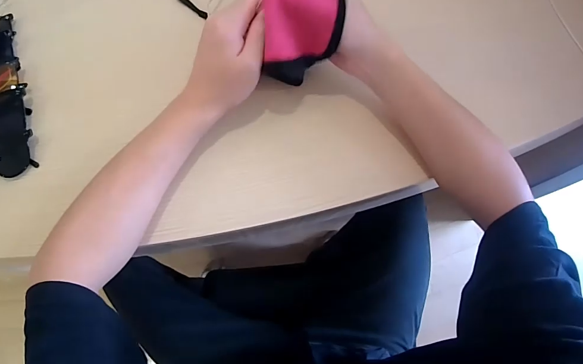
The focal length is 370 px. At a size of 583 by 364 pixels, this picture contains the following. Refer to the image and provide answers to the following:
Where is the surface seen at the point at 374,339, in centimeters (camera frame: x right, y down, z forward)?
(14.2, 25.6, 54.5)

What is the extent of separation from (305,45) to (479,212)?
23.6 cm

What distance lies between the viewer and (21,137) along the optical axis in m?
0.318

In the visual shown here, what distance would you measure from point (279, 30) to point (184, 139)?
0.127 meters

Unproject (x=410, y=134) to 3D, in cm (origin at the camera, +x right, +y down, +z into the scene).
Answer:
(11.9, -4.2, 34.7)

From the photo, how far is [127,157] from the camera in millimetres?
295

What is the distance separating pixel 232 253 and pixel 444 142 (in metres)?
0.794

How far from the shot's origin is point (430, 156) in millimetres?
341

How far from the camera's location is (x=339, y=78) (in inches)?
14.64

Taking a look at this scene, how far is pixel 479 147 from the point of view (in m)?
0.317

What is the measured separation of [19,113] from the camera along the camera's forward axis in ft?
1.054

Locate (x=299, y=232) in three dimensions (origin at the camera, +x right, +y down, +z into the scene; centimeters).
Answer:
(2.5, 14.8, 107.9)

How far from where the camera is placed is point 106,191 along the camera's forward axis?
28.2 cm

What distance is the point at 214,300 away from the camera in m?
0.651

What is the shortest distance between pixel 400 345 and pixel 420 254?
167 millimetres

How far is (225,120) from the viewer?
0.353m
